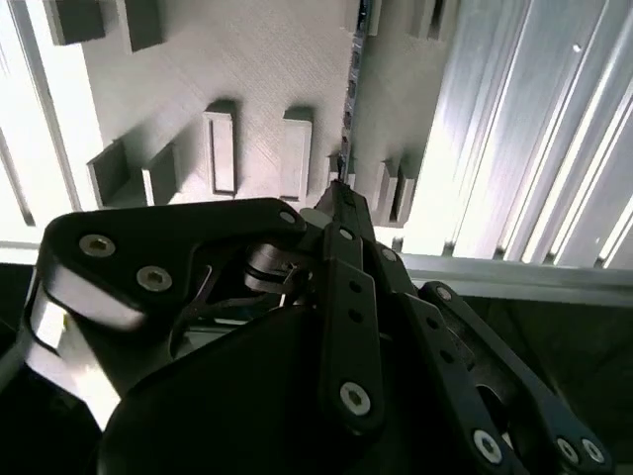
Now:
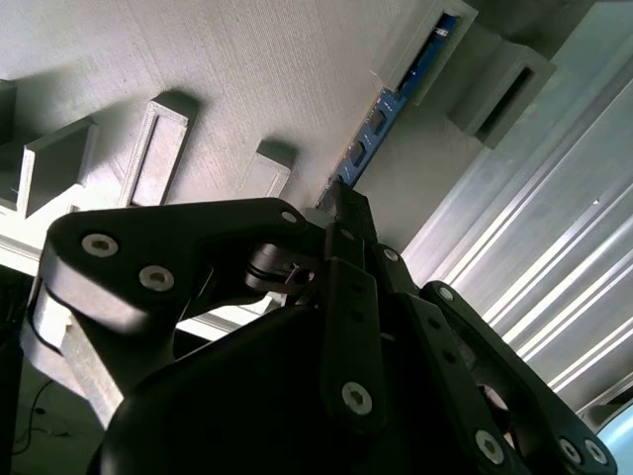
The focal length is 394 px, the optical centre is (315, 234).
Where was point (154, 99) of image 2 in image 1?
[205, 110]
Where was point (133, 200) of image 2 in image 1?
[216, 189]
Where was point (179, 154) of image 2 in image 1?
[234, 144]
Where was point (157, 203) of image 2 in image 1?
[232, 184]
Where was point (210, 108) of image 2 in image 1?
[242, 102]
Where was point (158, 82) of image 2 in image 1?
[204, 99]
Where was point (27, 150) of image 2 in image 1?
[145, 173]
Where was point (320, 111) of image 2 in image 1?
[317, 71]
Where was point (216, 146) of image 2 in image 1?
[256, 128]
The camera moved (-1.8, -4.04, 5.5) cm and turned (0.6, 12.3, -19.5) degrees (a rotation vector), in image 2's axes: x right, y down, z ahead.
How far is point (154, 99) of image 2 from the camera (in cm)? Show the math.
Match in image 1: (205, 110)
Lens distortion: small
Corrected for the turn = (205, 110) rotated by (-0.6, -12.3, 19.5) degrees = (162, 59)
Disparity in y = 59 − 99 = -40 px
Pixels from centre = 59 − 234 = -175 px
Depth = (focal length × move down − pixels from centre × move ahead) ÷ disparity = (394 × (-4.04) − (-175) × 5.5) ÷ (-40) = (-1591.76 − (-962.5)) ÷ (-40) = -629.26 ÷ (-40) = 15.7 cm
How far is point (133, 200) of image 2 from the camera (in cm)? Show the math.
Match in image 1: (216, 189)
Lens distortion: small
Corrected for the turn = (216, 189) rotated by (-0.6, -12.3, 19.5) degrees = (144, 142)
Disparity in y = 142 − 200 = -58 px
Pixels from centre = 142 − 234 = -92 px
Depth = (focal length × move down − pixels from centre × move ahead) ÷ disparity = (394 × (-4.04) − (-92) × 5.5) ÷ (-58) = (-1591.76 − (-506)) ÷ (-58) = -1085.76 ÷ (-58) = 18.7 cm
